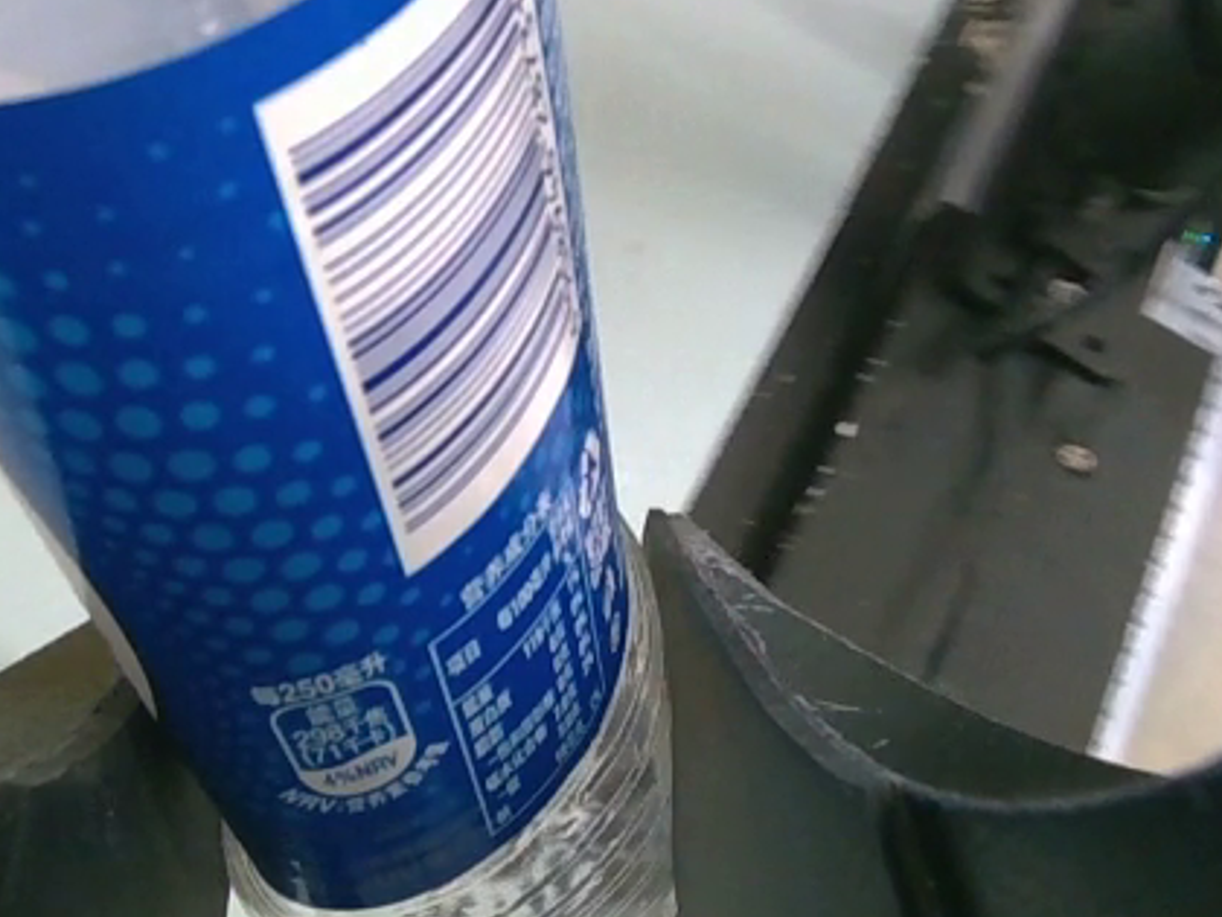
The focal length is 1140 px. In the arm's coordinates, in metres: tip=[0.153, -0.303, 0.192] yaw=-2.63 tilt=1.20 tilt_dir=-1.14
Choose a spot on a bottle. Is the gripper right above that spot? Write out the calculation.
Bottle: at (144, 10)
Where the gripper would land: (458, 540)
Offset right in the picture ≈ -0.035 m
Offset up in the picture ≈ 0.006 m
Picture right, in the arm's axes = (cos(yaw), sin(yaw)) = (cos(-2.63), sin(-2.63)) = (-0.872, -0.490)
Picture up, in the arm's axes = (-sin(yaw), cos(yaw)) = (0.490, -0.872)
Move = offset right · picture right + offset up · picture up = -0.035 · (-0.872, -0.490) + 0.006 · (0.490, -0.872) = (0.033, 0.012) m
Goal = tip + move = (0.153, -0.303) + (0.033, 0.012) = (0.186, -0.291) m
Distance to move = √(0.033² + 0.012²) = 0.035 m
Lined up (within 0.02 m)? 0.035 ≥ 0.02, so no
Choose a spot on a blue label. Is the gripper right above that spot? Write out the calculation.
Blue label: at (245, 295)
Where the gripper would land: (458, 540)
Offset right in the picture ≈ -0.029 m
Offset up in the picture ≈ -0.004 m
Picture right, in the arm's axes = (cos(yaw), sin(yaw)) = (cos(-2.63), sin(-2.63)) = (-0.872, -0.490)
Picture up, in the arm's axes = (-sin(yaw), cos(yaw)) = (0.490, -0.872)
Move = offset right · picture right + offset up · picture up = -0.029 · (-0.872, -0.490) + (-0.004) · (0.490, -0.872) = (0.023, 0.018) m
Goal = tip + move = (0.153, -0.303) + (0.023, 0.018) = (0.176, -0.285) m
Distance to move = √(0.023² + 0.018²) = 0.029 m
Lined up (within 0.02 m)? 0.029 ≥ 0.02, so no
